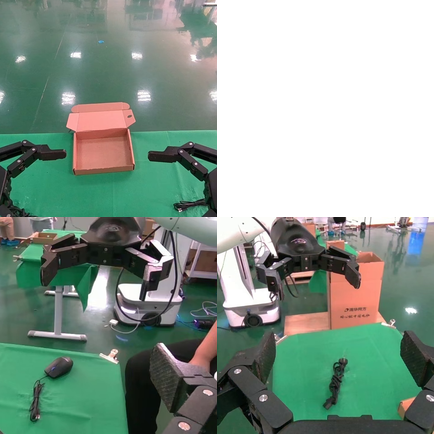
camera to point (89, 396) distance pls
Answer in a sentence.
I'd say 73.7 centimeters.
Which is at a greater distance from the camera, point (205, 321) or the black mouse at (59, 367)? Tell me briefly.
point (205, 321)
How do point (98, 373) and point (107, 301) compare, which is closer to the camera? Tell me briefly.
Point (98, 373).
